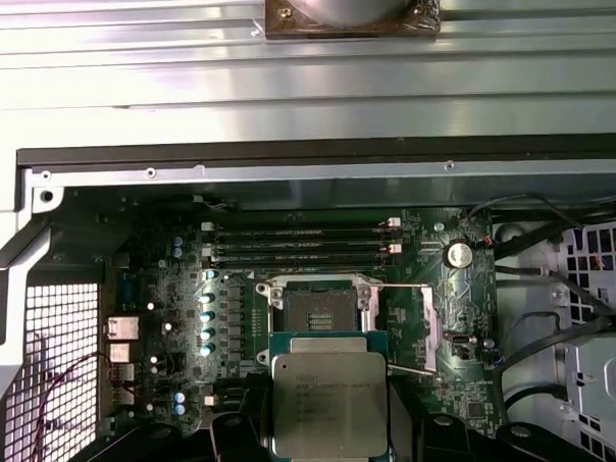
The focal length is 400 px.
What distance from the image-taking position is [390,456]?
0.14m

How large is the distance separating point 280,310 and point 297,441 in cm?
18.1

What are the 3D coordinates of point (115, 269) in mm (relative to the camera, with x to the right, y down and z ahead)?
(-152, 31, 315)

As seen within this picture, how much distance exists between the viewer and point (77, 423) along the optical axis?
0.860ft

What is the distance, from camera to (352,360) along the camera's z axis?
149 mm

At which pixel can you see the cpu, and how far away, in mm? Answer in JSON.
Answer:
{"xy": [330, 403], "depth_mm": 146}

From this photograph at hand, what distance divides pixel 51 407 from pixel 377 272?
24.0 cm

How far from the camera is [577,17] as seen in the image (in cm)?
36.5

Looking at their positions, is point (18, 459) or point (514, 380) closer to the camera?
point (18, 459)

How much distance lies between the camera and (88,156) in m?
0.19

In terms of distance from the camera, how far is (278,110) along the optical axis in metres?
0.36

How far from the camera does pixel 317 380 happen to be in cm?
14.7

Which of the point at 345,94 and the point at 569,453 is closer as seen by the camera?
the point at 569,453

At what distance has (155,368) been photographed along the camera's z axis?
1.024 feet

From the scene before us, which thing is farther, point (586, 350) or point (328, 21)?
point (328, 21)

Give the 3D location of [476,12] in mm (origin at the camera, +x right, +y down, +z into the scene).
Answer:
(155, -201, 370)

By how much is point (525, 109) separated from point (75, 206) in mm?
363

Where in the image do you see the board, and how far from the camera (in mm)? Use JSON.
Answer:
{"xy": [163, 292], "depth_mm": 329}

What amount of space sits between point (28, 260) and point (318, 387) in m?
0.16
